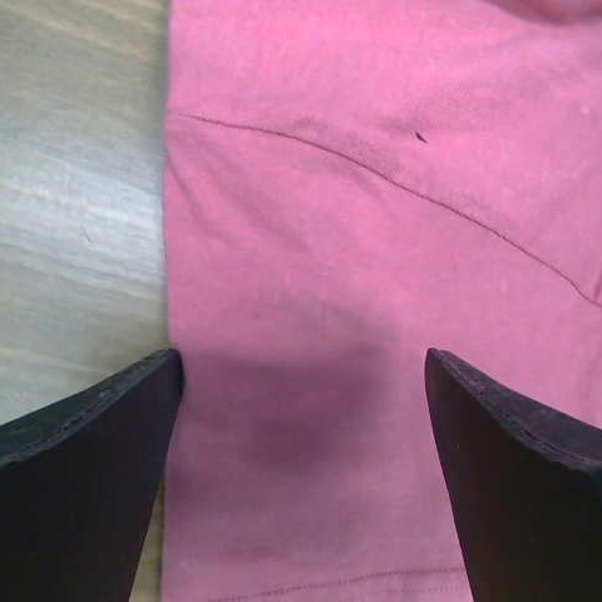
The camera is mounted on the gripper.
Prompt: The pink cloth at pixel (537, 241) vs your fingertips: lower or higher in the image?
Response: higher

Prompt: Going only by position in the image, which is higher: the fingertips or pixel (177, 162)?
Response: pixel (177, 162)

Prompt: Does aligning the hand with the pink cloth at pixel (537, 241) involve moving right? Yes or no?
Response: yes

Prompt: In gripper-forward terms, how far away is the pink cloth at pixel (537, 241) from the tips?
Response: 5.3cm

